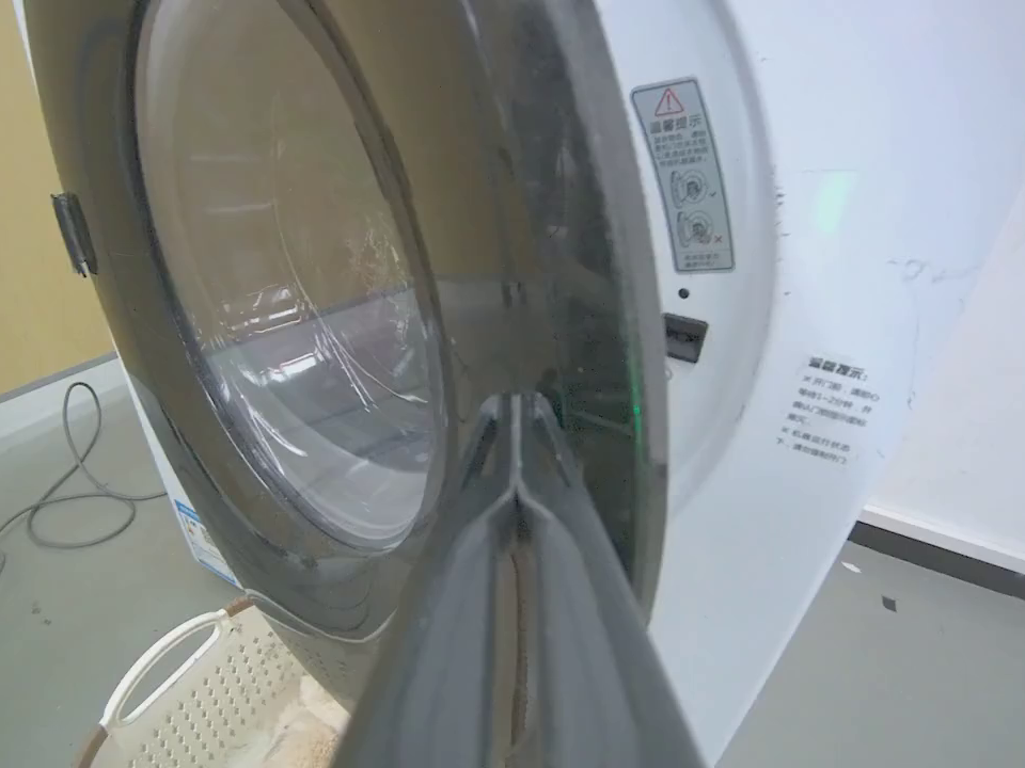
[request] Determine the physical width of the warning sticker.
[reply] 2.5 cm
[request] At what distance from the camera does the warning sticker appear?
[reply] 22.3 cm
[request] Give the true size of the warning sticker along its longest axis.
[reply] 8.2 cm
